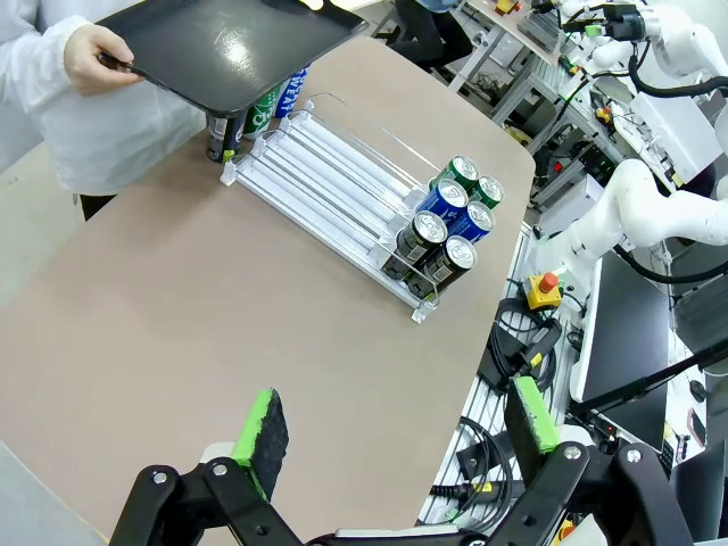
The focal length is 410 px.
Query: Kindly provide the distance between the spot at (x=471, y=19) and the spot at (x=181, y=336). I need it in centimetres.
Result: Straight line: 366cm.
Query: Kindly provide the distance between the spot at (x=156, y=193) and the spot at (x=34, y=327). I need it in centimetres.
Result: Straight line: 26cm.
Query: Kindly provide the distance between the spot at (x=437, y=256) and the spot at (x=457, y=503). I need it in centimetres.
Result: Straight line: 45cm.
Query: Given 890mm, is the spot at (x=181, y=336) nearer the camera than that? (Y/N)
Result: Y
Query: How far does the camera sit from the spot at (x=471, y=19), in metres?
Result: I'd say 3.03m.
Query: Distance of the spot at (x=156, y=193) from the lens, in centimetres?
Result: About 54cm.
